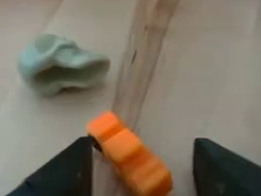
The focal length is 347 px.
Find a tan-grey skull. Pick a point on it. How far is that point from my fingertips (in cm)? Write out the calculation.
Where the fingertips would meet: at (144, 153), depth ≈ 11.0 cm
Tan-grey skull: at (61, 66), depth ≈ 12.5 cm
Ahead = object depth - fingertip depth = 12.5 - 11.0 = 1.5 cm
Right of the fingertips ≈ -2.9 cm
Down from the fingertips ≈ -2.9 cm
Straight-line distance = √(ahead² + right² + down²) = √(1.5² + (-2.9)² + (-2.9)²) = 4.4 cm
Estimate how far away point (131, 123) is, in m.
0.124
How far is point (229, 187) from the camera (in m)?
0.079
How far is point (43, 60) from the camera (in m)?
0.124
